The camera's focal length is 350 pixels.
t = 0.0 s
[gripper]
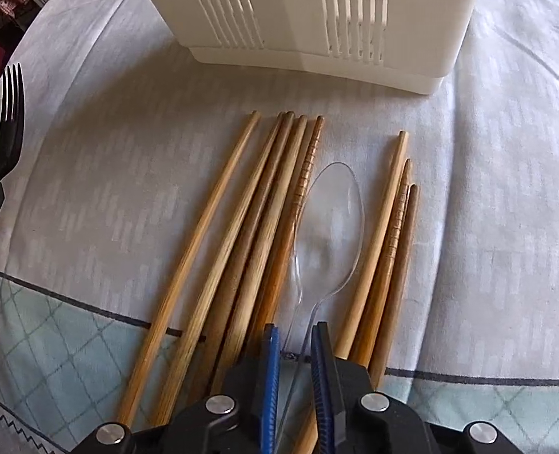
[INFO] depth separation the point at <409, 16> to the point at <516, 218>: 2.2 centimetres
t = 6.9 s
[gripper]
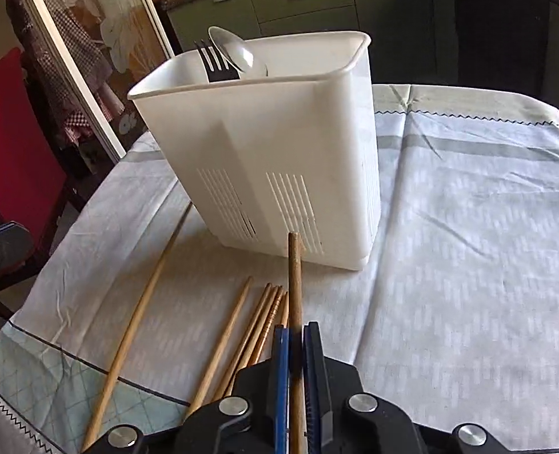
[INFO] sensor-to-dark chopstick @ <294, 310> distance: 13.0 centimetres
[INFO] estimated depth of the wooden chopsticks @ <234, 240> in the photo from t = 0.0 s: 14.4 centimetres
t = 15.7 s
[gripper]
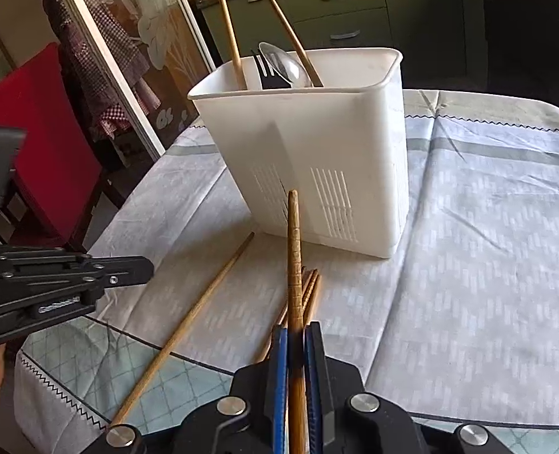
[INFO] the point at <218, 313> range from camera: 29.6 centimetres
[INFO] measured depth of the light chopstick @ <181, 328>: 29.4 centimetres
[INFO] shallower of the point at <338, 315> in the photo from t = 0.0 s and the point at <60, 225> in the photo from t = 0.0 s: The point at <338, 315> in the photo from t = 0.0 s
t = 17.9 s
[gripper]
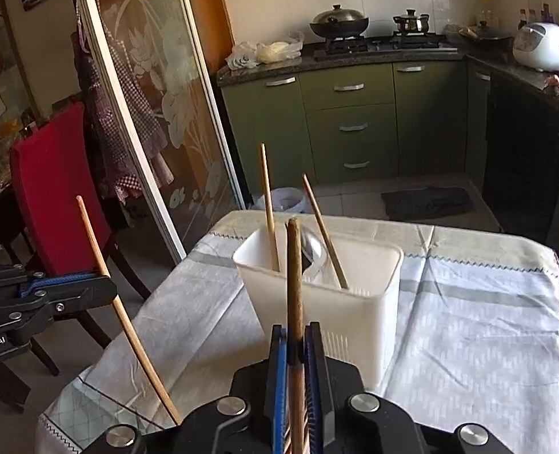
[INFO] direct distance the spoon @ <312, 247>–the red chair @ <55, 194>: 100.6 centimetres
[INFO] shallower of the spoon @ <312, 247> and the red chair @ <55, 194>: The spoon
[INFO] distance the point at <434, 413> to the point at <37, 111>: 325.4 centimetres
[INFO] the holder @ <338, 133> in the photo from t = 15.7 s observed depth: 19.9 centimetres
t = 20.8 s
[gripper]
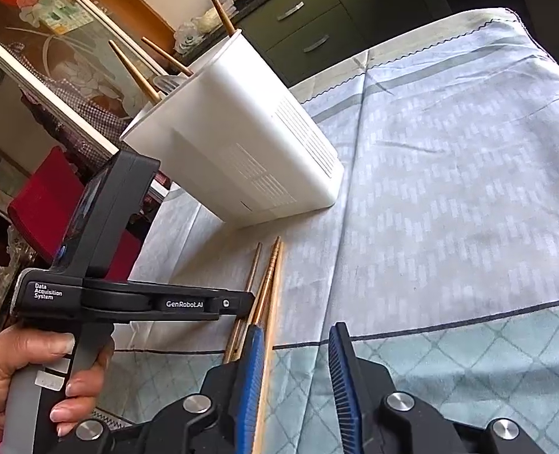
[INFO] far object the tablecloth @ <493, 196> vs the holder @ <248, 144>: The holder
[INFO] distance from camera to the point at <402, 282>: 21.0 centimetres
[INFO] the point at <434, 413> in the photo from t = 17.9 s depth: 29.3 centimetres
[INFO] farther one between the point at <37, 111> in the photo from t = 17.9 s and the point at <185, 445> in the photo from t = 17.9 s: The point at <37, 111> in the photo from t = 17.9 s
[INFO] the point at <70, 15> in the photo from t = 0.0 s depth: 23.9 centimetres
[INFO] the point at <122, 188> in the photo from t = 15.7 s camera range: 200.4 centimetres
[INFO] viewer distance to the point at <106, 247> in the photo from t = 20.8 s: 17.9 centimetres
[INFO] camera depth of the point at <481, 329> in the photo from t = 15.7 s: 21.5 centimetres
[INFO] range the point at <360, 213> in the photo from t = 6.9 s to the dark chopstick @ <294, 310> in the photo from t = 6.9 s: 9.7 centimetres
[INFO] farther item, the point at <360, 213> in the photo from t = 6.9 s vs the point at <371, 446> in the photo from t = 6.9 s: The point at <360, 213> in the photo from t = 6.9 s
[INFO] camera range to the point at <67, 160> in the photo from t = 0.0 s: 18.1 centimetres
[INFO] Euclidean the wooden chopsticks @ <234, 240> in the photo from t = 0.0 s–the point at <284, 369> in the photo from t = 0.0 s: 5.5 centimetres
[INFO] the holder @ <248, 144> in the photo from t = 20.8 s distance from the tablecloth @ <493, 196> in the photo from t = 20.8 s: 17.7 centimetres
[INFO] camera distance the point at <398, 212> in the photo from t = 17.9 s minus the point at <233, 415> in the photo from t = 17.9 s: 170.4 centimetres
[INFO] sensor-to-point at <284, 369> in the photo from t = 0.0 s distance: 12.8 centimetres
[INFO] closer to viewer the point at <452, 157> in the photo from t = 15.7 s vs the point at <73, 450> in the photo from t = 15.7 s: The point at <73, 450> in the photo from t = 15.7 s
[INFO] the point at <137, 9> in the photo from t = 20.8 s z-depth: 169.2 centimetres
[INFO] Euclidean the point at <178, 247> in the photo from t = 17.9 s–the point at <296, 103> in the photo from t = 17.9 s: 98.2 centimetres
